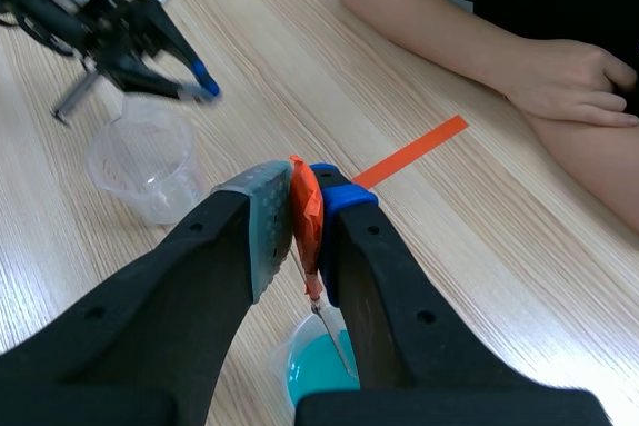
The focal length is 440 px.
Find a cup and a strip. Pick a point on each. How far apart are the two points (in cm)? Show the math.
Cup: pixel (141, 160), depth: about 47.5 cm
Strip: pixel (396, 161), depth: about 48.0 cm
Gap across the image: about 27.9 cm
Depth gap = 48.0 - 47.5 = 0.5 cm
Total distance = sqrt(gap across the image^2 + depth gap^2) = sqrt(27.9^2 + 0.5^2) = 27.9 cm
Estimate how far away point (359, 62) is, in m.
0.56
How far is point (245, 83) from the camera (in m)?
0.54
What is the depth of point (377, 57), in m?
0.56
